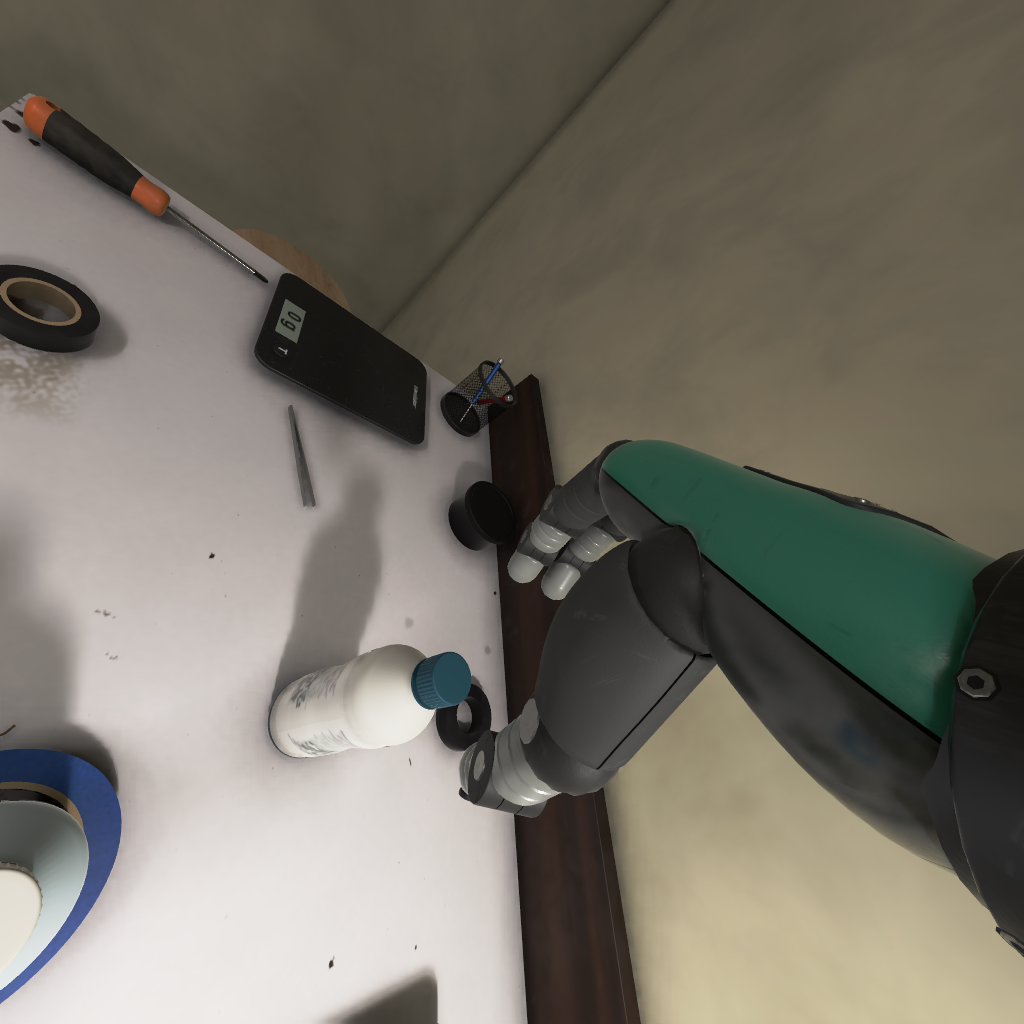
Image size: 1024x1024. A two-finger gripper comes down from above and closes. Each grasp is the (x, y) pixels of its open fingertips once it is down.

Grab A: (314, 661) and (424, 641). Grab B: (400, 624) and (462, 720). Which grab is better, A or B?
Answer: B

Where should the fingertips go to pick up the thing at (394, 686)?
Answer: [[421, 629], [421, 751]]

